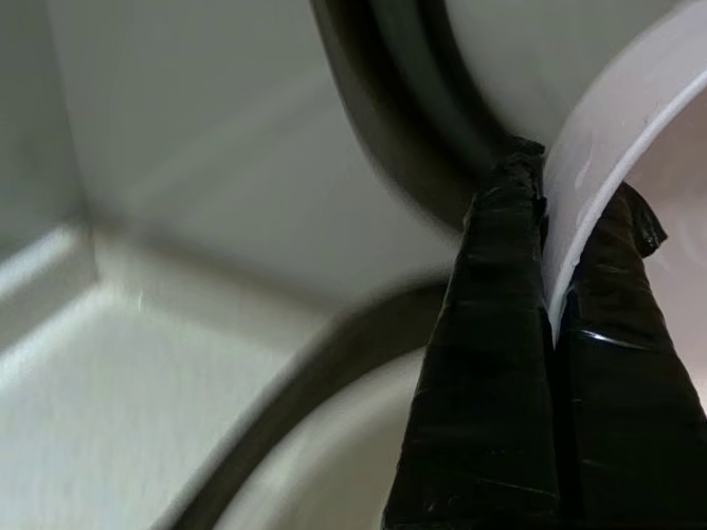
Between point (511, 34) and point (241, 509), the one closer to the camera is point (241, 509).
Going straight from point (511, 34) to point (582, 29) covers 1.1 in.
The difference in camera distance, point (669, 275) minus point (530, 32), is -3.9 in.
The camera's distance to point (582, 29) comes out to 9.9 in.
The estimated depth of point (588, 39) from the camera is 9.9 in.
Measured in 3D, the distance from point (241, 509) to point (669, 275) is 5.4 in.
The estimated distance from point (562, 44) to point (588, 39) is 0.4 in.
